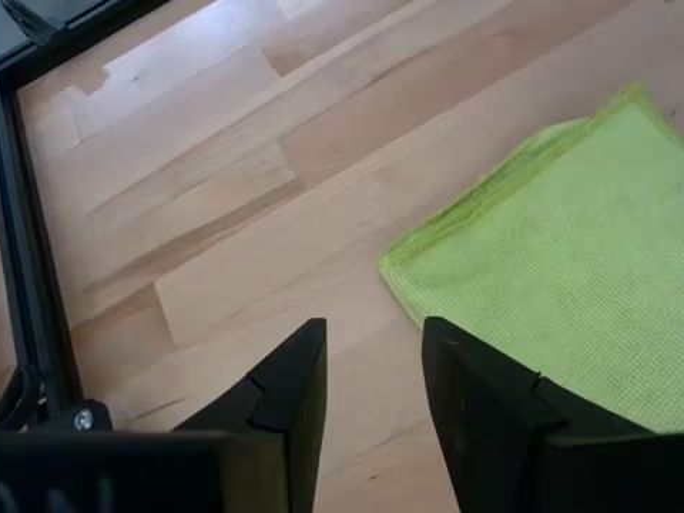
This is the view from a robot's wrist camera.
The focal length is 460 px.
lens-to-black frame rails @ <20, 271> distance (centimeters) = 28
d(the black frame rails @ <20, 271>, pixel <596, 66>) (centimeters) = 36
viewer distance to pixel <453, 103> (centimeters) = 28
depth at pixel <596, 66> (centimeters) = 27
